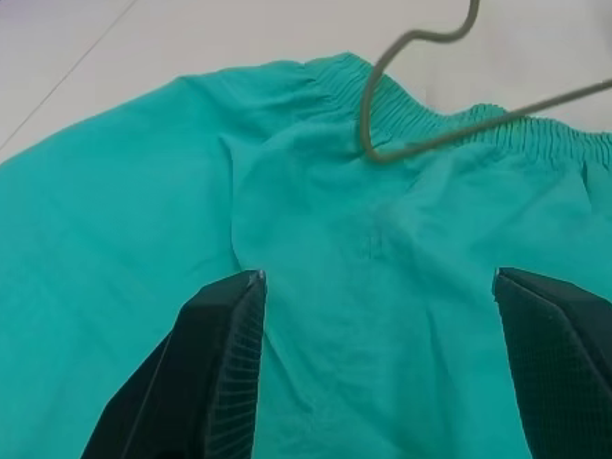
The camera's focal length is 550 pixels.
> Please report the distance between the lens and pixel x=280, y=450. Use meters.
0.157 m
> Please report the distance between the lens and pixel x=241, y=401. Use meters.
0.080 m
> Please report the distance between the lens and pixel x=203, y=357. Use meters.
0.072 m
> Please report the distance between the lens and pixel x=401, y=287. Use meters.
0.192 m
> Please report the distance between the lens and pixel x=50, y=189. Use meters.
0.251 m
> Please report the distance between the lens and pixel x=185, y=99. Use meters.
0.277 m
